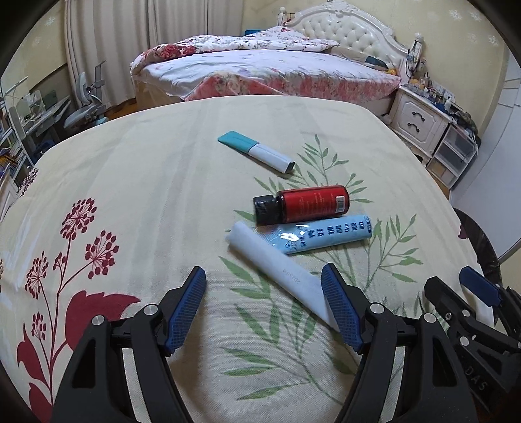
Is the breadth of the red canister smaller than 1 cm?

no

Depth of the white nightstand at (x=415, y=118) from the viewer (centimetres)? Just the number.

113.3

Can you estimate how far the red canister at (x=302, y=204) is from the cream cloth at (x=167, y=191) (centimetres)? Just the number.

11.6

